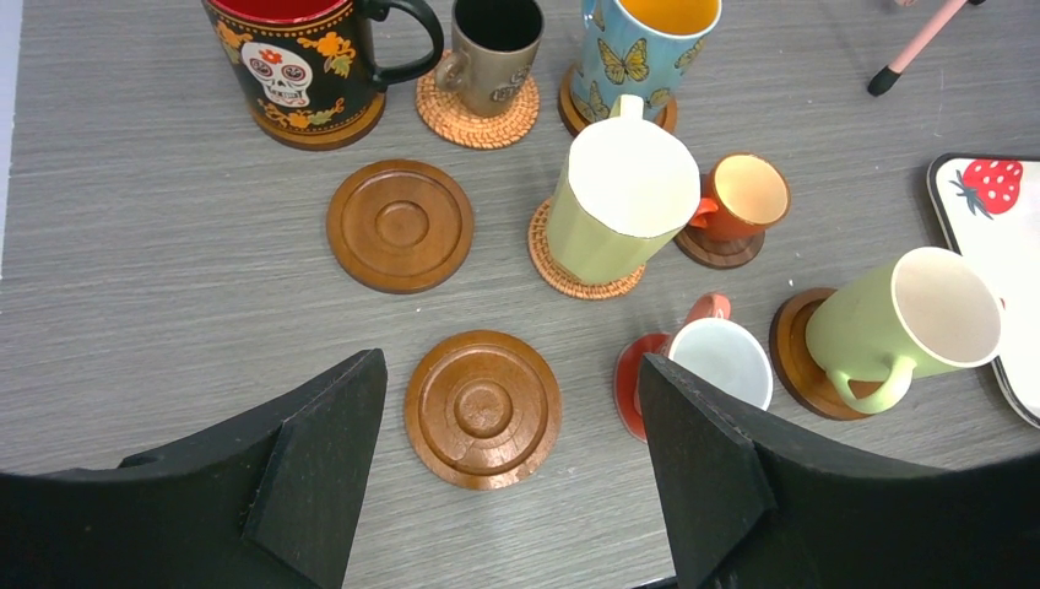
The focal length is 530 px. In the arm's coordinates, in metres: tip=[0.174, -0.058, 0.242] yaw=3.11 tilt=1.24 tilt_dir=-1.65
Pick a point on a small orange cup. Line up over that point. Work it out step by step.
Small orange cup: pixel (746, 189)
Going straight down, the gripper lands at: (461, 439)
Offset right in the image ≈ 0.204 m
Offset up in the image ≈ 0.182 m
Image right, in the arm's axes = (cos(yaw), sin(yaw)) = (cos(3.11), sin(3.11)) = (-1.000, 0.032)
Image up, in the arm's axes = (-sin(yaw), cos(yaw)) = (-0.032, -1.000)
Move = offset right × image right + offset up × image up = 0.204 × (-1.000, 0.032) + 0.182 × (-0.032, -1.000) = (-0.210, -0.175) m
Target = tip + move = (0.174, -0.058) + (-0.210, -0.175) = (-0.036, -0.233) m
Length of the move = √((-0.210)² + (-0.175)²) = 0.273 m
Lined up to begin with (within 0.02 m)? 0.273 ≥ 0.02, so no
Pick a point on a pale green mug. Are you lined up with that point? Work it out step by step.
Pale green mug: pixel (930, 313)
Going straight down, the gripper lands at: (461, 439)
Offset right in the image ≈ 0.328 m
Offset up in the image ≈ 0.086 m
Image right, in the arm's axes = (cos(yaw), sin(yaw)) = (cos(3.11), sin(3.11)) = (-1.000, 0.032)
Image up, in the arm's axes = (-sin(yaw), cos(yaw)) = (-0.032, -1.000)
Move = offset right × image right + offset up × image up = 0.328 × (-1.000, 0.032) + 0.086 × (-0.032, -1.000) = (-0.331, -0.076) m
Target = tip + move = (0.174, -0.058) + (-0.331, -0.076) = (-0.157, -0.134) m
Length of the move = √((-0.331)² + (-0.076)²) = 0.340 m
Lined up (within 0.02 m)? 0.340 ≥ 0.02, so no
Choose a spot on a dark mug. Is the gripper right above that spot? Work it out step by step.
Dark mug: pixel (297, 43)
Going straight down, the gripper lands at: (461, 439)
Offset right in the image ≈ -0.117 m
Offset up in the image ≈ 0.225 m
Image right, in the arm's axes = (cos(yaw), sin(yaw)) = (cos(3.11), sin(3.11)) = (-1.000, 0.032)
Image up, in the arm's axes = (-sin(yaw), cos(yaw)) = (-0.032, -1.000)
Move = offset right × image right + offset up × image up = -0.117 × (-1.000, 0.032) + 0.225 × (-0.032, -1.000) = (0.110, -0.229) m
Target = tip + move = (0.174, -0.058) + (0.110, -0.229) = (0.284, -0.287) m
Length of the move = √(0.110² + (-0.229)²) = 0.254 m
Lined up (within 0.02 m)? 0.254 ≥ 0.02, so no
